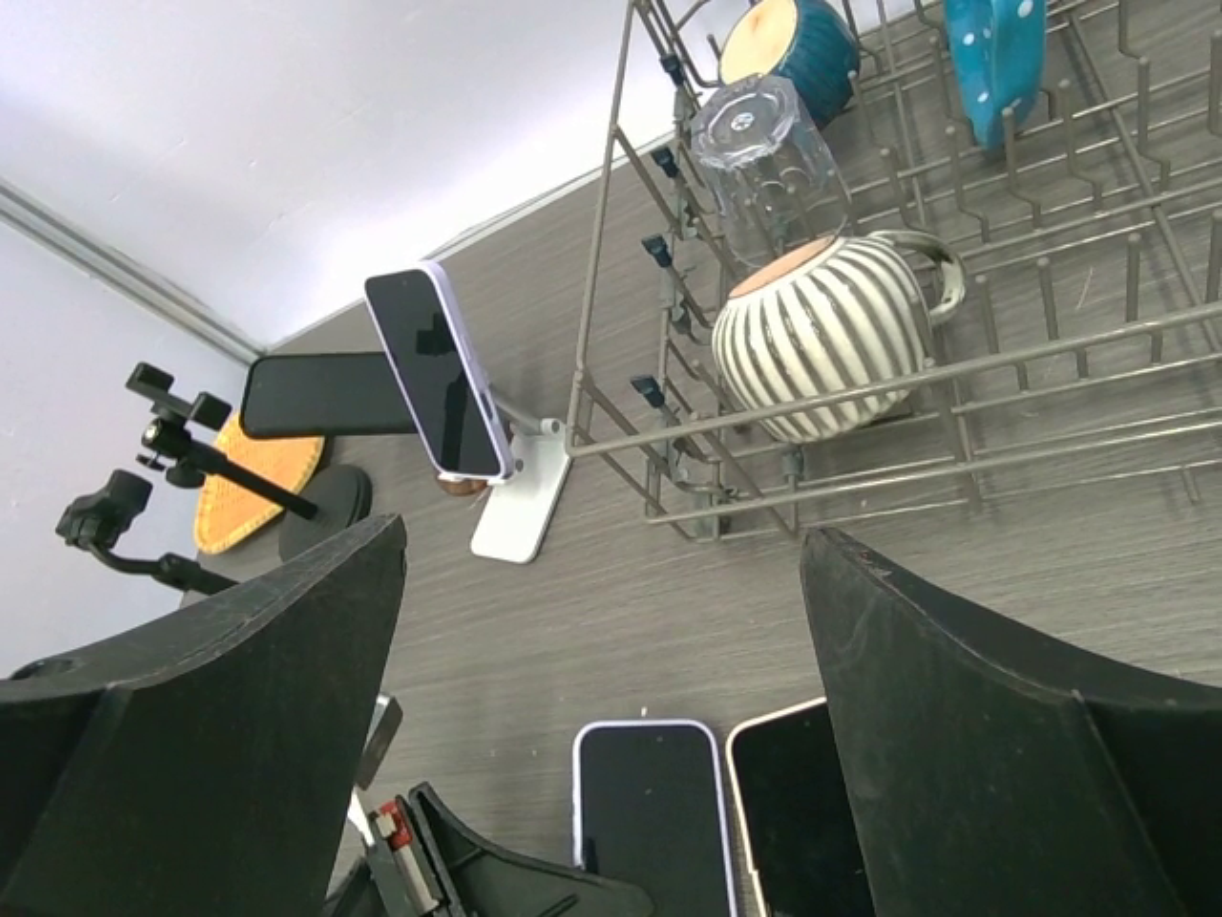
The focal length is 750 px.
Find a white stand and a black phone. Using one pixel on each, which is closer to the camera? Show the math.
White stand: pixel (516, 520), depth ≈ 55.0 cm
Black phone: pixel (646, 774), depth ≈ 39.7 cm
Compare the depths: 39.7 < 55.0
Closer: black phone
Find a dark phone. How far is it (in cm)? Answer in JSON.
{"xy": [298, 392], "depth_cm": 54.9}
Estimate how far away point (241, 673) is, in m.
0.087
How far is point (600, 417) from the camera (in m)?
0.565
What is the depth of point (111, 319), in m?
0.875
